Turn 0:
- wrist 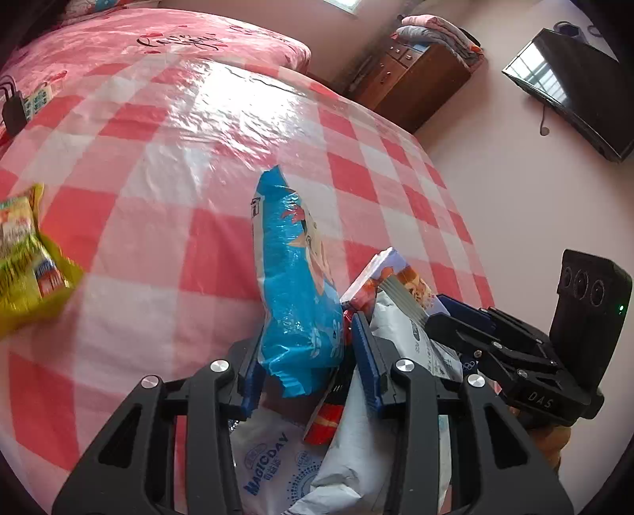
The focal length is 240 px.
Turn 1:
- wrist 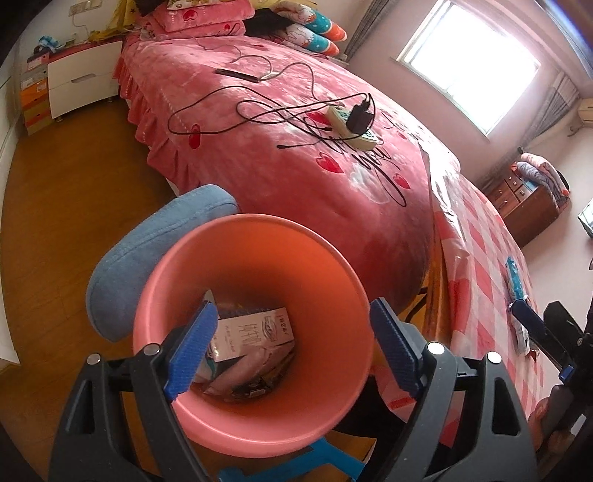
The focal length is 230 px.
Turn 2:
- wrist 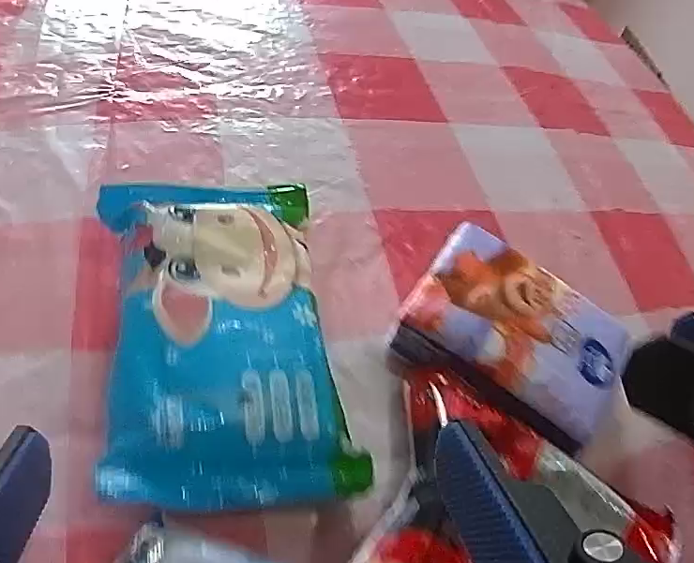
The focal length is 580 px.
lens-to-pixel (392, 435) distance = 17.4 centimeters
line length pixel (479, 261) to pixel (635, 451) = 9.5 centimeters
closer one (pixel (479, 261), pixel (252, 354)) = pixel (252, 354)
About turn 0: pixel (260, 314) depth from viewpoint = 13.0 centimeters
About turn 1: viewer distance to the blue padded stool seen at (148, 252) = 19.7 centimeters
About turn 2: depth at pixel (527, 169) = 26.7 centimeters
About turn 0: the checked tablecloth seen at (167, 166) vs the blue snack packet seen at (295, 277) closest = the blue snack packet
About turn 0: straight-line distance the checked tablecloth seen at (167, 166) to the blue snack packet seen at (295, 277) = 12.6 centimeters
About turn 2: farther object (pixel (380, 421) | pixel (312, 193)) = pixel (312, 193)
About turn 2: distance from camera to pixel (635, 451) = 18.9 centimeters
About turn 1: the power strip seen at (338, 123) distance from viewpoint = 52.8 centimeters
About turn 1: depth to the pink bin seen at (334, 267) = 24.7 centimeters
